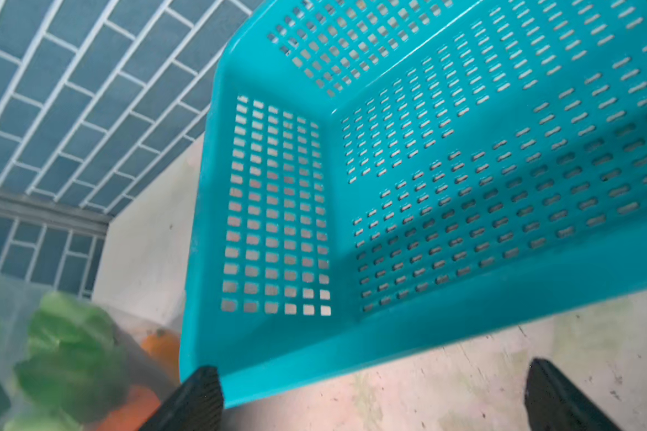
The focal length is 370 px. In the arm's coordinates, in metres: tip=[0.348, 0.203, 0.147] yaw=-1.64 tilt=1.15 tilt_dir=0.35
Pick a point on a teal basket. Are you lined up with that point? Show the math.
Teal basket: at (552, 99)
Spot straight below the gripper: (546, 388)
Gap right in the image: about 0.039 m
Gap up in the image: about 0.144 m
Image right, in the arm's axes = (cos(yaw), sin(yaw)) = (cos(-1.64), sin(-1.64)) = (-0.069, -0.998)
Image up, in the arm's axes = (-sin(yaw), cos(yaw)) = (0.998, -0.069)
Move = gap right * image right + gap up * image up = 0.039 * (-0.069, -0.998) + 0.144 * (0.998, -0.069) = (0.141, -0.049) m
New position = tip + move = (0.348, 0.203) + (0.141, -0.049) = (0.489, 0.154) m
Length of the move = sqrt(0.141^2 + (-0.049)^2) = 0.149 m
Lined up (within 0.02 m)? 0.149 >= 0.02, so no
